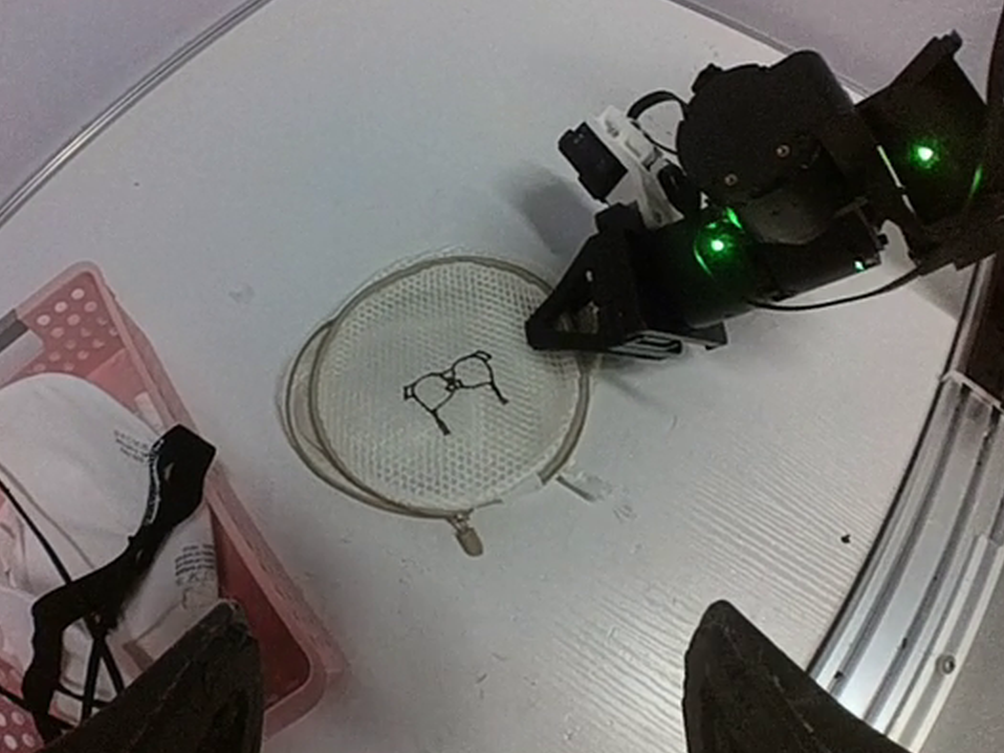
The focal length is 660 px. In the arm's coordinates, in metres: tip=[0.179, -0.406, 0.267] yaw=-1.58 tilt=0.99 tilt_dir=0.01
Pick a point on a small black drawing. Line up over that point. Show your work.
Small black drawing: pixel (431, 390)
Where the gripper would land: (490, 659)
Offset right in the picture ≈ -0.033 m
Offset up in the picture ≈ 0.147 m
Picture right, in the arm's axes = (cos(yaw), sin(yaw)) = (cos(-1.58), sin(-1.58)) = (-0.009, -1.000)
Picture up, in the arm's axes = (-sin(yaw), cos(yaw)) = (1.000, -0.009)
Move = offset right × picture right + offset up × picture up = -0.033 × (-0.009, -1.000) + 0.147 × (1.000, -0.009) = (0.147, 0.032) m
Target = tip + move = (0.179, -0.406) + (0.147, 0.032) = (0.326, -0.374) m
Length of the move = √(0.147² + 0.032²) = 0.150 m
Lined up to begin with (within 0.02 m)? 0.150 ≥ 0.02, so no
